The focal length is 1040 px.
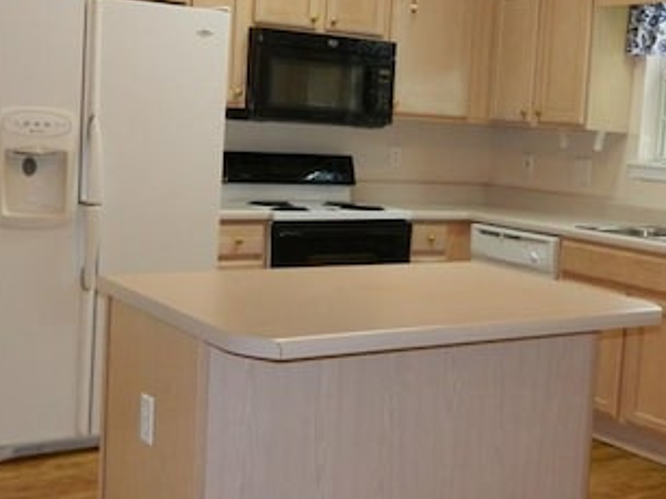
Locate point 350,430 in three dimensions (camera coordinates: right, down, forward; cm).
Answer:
(4, 41, 240)

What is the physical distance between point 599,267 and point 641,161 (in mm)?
898

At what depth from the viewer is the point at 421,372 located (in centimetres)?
248

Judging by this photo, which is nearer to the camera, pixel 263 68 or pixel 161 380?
pixel 161 380

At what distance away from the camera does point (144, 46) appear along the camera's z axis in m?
3.83

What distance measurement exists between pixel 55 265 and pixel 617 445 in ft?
7.73

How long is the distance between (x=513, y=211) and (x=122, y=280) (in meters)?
3.03

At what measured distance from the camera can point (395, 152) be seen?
5420mm

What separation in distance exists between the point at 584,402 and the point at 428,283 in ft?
1.75

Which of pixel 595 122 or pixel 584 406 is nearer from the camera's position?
pixel 584 406

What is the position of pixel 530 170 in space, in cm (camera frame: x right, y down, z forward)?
(106, -42, 547)

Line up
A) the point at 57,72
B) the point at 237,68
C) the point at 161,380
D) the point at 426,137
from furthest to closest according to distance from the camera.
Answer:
the point at 426,137 > the point at 237,68 > the point at 57,72 > the point at 161,380

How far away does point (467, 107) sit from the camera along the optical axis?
5.26 metres

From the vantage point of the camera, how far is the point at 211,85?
157 inches

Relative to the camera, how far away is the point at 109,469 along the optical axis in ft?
8.81

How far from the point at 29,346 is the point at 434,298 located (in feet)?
6.06

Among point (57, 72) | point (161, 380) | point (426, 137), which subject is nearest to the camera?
point (161, 380)

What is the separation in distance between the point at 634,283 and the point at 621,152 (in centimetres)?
110

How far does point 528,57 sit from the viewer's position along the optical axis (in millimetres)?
5019

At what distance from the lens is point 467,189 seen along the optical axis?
5.67 metres

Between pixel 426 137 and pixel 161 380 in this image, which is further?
pixel 426 137

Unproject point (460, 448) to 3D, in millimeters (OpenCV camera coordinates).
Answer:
(319, 493, 2573)

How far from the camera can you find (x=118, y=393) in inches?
102
